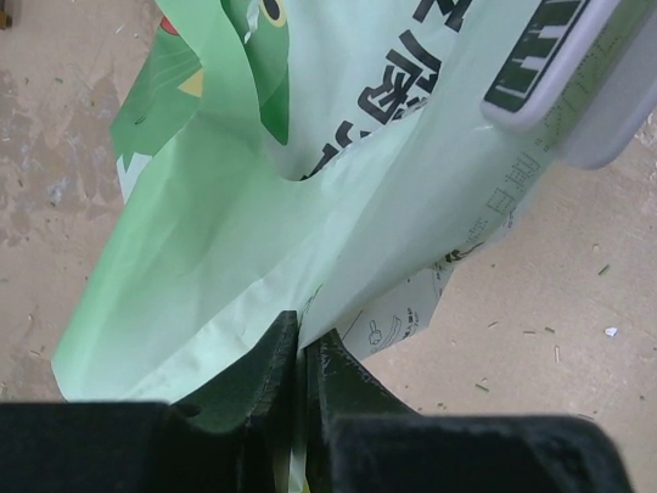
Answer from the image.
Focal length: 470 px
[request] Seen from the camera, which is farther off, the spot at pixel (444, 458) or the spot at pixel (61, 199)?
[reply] The spot at pixel (61, 199)
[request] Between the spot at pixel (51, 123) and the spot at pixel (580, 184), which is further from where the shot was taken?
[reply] The spot at pixel (51, 123)
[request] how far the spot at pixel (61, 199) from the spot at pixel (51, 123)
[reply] 52 millimetres
